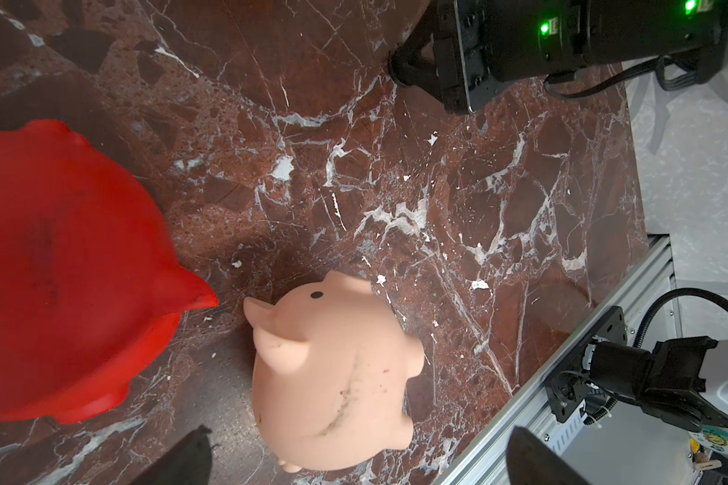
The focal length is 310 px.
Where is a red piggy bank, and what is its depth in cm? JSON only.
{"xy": [30, 283], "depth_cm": 10.9}
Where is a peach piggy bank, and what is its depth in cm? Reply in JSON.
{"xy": [333, 387], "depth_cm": 16.5}
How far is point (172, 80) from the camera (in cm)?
20.4
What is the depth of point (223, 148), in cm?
22.1
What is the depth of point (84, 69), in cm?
18.3
